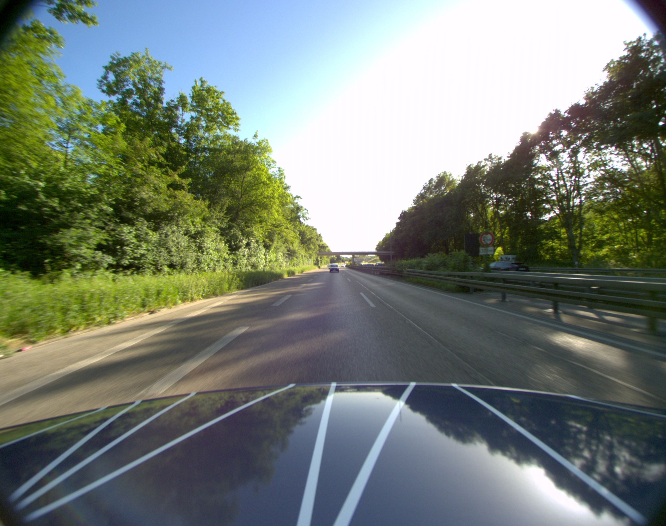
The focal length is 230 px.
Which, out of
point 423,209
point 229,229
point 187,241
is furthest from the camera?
point 423,209

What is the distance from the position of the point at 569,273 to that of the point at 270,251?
31.4 m

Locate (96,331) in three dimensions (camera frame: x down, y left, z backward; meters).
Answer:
(1.73, 6.28, -6.18)

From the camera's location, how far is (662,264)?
18219 mm

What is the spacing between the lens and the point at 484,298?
402 inches

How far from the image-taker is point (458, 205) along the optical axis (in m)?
39.5

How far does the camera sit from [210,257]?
17001 millimetres

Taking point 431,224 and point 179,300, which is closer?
point 179,300

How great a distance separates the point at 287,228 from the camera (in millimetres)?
31924

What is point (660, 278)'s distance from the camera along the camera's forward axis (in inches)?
604

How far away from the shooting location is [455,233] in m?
40.3

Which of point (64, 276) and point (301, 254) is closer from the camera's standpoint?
point (64, 276)

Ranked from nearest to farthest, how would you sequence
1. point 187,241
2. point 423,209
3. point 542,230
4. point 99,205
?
point 99,205
point 187,241
point 542,230
point 423,209

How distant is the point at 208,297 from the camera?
451 inches

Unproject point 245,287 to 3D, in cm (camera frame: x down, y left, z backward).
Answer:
(141, 575, -1518)

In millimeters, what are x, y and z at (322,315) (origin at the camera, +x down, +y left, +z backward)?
(1632, 406, -7735)

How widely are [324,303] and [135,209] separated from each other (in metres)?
10.5

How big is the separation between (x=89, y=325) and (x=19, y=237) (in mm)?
6199

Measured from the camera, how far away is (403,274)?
1959 cm

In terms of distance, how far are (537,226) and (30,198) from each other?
44949 mm

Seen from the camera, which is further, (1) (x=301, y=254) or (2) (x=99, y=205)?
(1) (x=301, y=254)

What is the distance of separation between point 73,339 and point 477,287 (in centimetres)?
1281

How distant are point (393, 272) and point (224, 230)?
16.5 meters
